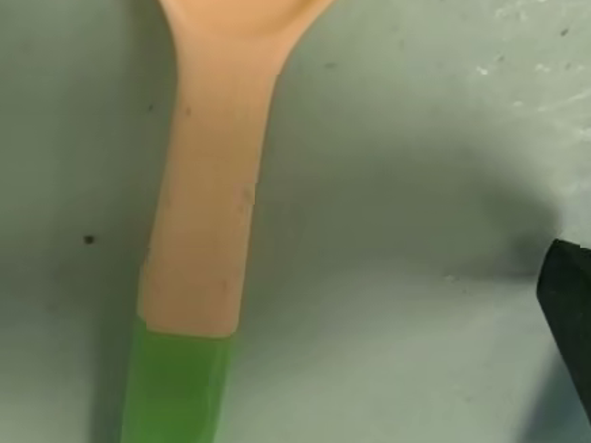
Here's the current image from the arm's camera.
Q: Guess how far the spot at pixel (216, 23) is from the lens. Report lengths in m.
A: 0.103 metres
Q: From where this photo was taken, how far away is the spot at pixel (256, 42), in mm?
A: 105 millimetres
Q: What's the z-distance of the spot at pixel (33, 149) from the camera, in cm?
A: 11.6 centimetres
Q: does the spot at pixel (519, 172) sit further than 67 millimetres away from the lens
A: yes
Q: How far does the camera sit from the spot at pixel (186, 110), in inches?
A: 4.2 inches
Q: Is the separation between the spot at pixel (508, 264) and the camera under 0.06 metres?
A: no
